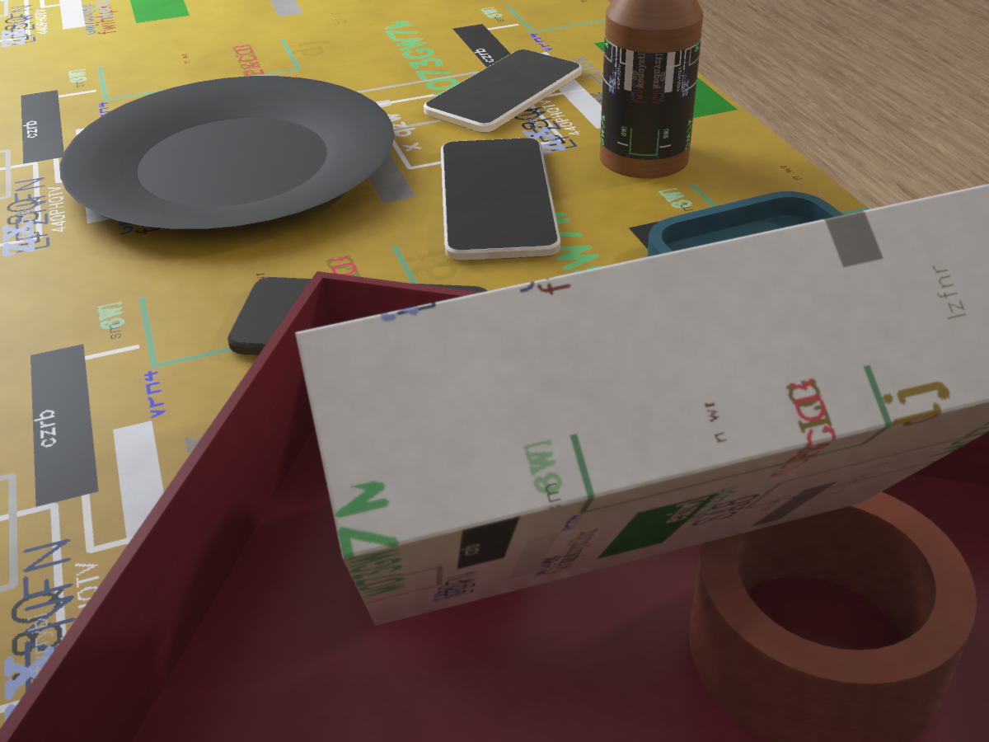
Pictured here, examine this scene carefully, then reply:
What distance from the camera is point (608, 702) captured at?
43.8cm

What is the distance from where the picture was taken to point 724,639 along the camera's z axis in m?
0.415

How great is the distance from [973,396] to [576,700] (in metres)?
0.216

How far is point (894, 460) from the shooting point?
0.355m

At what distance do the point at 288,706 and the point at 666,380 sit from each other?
23.9 centimetres

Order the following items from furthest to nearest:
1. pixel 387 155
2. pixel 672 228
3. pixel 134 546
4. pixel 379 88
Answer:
pixel 379 88
pixel 387 155
pixel 672 228
pixel 134 546

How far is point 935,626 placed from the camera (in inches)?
15.93

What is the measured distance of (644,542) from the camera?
39.2cm

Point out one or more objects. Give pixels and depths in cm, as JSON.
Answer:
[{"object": "plate", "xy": [227, 152], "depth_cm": 81.8}]

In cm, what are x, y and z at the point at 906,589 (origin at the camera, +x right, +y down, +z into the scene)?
(17.1, 9.1, 45.0)

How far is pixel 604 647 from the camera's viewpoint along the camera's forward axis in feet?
1.505

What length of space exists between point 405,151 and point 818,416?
22.94 inches

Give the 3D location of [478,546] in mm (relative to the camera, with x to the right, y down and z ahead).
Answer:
(-5, 49, 305)

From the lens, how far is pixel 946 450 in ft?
1.194

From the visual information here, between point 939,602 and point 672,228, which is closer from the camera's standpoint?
point 939,602

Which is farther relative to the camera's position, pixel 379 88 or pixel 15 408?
pixel 379 88

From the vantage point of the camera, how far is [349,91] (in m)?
0.868

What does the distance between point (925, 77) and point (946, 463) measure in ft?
7.771
